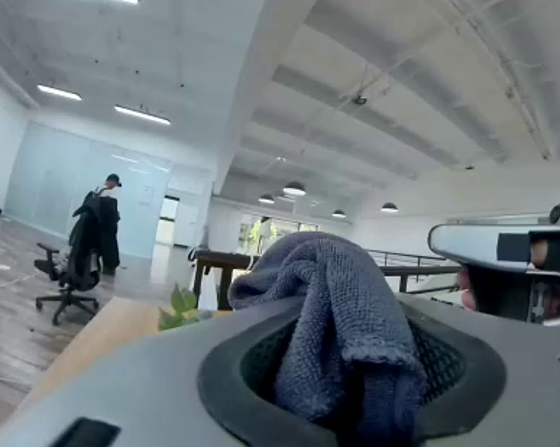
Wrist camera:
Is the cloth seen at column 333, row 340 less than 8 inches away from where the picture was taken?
Yes.
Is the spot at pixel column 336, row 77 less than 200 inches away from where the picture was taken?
Yes.
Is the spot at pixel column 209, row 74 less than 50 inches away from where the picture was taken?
No.
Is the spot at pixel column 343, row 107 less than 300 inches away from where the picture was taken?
Yes.
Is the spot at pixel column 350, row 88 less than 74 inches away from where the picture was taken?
No.
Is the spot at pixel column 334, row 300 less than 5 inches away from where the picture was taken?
Yes.
